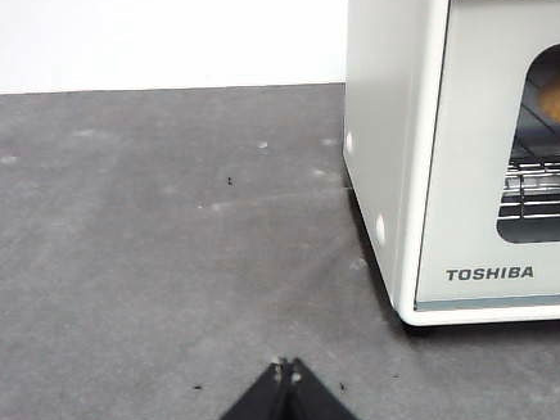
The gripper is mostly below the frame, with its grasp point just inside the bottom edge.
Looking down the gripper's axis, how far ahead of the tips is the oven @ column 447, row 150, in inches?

5.3 in

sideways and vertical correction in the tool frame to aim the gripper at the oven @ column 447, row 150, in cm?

Right by 6.5 cm, up by 2.9 cm

